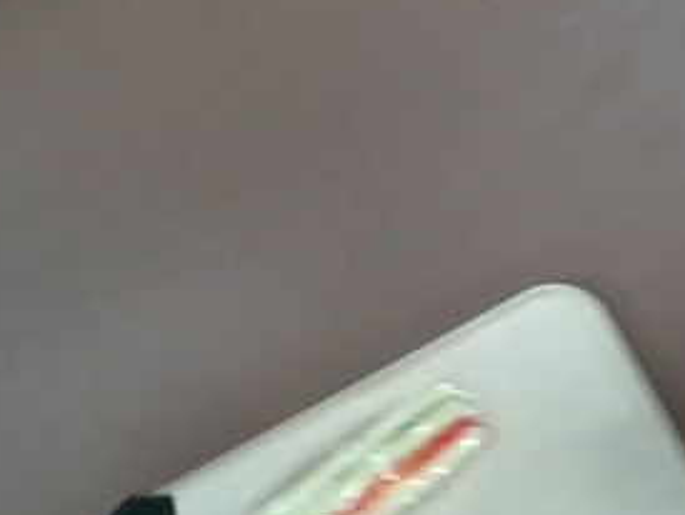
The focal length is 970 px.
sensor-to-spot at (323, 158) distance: 25 inches
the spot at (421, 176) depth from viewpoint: 24 inches
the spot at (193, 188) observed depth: 26 inches
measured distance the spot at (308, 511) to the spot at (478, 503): 4 inches
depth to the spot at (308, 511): 23 inches
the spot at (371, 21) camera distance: 24 inches
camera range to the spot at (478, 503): 24 inches
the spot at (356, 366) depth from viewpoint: 25 inches
